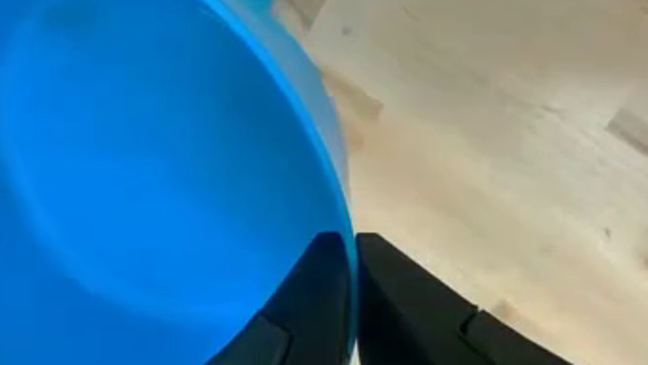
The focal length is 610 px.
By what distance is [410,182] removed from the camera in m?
0.286

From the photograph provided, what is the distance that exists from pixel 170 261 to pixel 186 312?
0.013 metres

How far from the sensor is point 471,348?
0.068m

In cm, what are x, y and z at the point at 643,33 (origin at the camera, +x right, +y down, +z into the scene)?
(11.8, -5.5, 22.8)

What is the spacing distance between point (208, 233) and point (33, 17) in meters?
0.063

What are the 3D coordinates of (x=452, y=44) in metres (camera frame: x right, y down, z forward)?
(0.054, -0.058, 0.259)

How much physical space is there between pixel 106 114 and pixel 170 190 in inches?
0.93

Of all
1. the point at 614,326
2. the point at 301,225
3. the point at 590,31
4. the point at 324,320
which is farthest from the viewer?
the point at 614,326

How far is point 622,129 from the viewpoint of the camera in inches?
9.49

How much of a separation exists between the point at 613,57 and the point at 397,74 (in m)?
0.086

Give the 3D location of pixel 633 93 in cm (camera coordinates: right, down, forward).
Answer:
(11.7, -3.4, 23.5)

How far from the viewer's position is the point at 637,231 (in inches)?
9.83

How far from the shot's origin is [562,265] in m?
0.267

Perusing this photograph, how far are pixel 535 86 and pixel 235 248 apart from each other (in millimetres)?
159

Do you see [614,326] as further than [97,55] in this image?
Yes

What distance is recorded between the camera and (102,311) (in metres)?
0.155

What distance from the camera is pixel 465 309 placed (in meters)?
0.078

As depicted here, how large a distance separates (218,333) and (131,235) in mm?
33

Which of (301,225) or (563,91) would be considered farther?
(563,91)

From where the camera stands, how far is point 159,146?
0.144 m

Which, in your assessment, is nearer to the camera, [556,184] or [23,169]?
[23,169]

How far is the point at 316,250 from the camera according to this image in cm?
9.8

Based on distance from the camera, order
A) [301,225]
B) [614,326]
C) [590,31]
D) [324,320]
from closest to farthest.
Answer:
[324,320] → [301,225] → [590,31] → [614,326]
